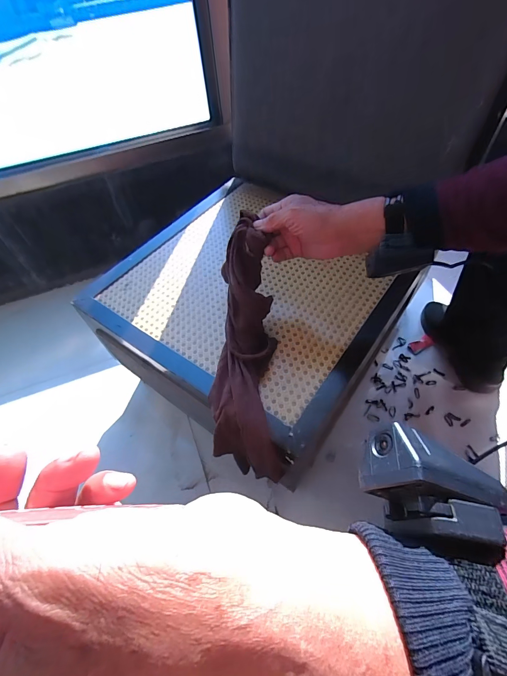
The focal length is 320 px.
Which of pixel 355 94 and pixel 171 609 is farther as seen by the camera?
pixel 355 94

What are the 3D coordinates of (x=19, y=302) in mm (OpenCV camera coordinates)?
(-744, -113, 1005)

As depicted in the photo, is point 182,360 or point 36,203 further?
point 36,203

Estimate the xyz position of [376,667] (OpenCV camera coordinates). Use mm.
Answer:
(37, 100, 93)

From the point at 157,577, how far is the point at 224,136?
3.469ft

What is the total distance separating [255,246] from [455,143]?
34.8cm

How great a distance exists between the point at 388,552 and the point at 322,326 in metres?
0.417

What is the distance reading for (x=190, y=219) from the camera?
0.713m

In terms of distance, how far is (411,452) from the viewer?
0.137 metres

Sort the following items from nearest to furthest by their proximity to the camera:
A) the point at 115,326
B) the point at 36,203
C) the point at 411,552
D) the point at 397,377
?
the point at 411,552 → the point at 115,326 → the point at 397,377 → the point at 36,203

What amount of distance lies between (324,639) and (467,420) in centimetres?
76.4

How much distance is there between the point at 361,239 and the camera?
0.411m

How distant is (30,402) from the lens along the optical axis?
30.47 inches

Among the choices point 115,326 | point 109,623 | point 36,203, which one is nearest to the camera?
point 109,623

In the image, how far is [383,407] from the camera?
73.5cm

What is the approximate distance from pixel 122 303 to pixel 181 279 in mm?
117

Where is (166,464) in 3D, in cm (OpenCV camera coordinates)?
(-18.6, 27.3, 67.0)

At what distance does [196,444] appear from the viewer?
0.711 metres

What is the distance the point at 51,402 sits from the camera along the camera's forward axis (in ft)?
2.550

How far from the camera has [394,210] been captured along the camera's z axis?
0.381m

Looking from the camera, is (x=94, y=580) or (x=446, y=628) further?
(x=446, y=628)

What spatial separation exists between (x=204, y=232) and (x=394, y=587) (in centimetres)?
68.8

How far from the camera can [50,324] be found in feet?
3.310
